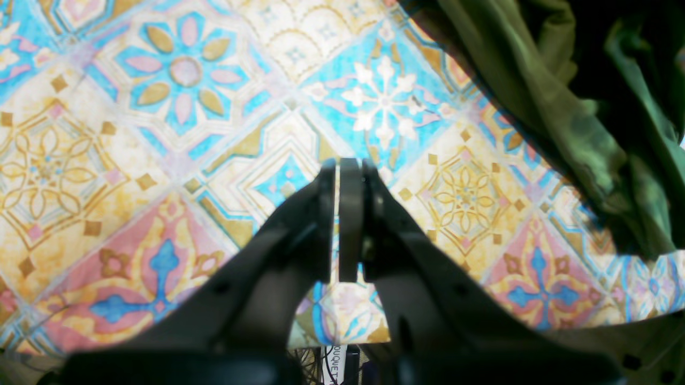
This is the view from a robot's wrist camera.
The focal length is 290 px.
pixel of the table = x=160, y=133
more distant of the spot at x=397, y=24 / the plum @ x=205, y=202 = not in this picture
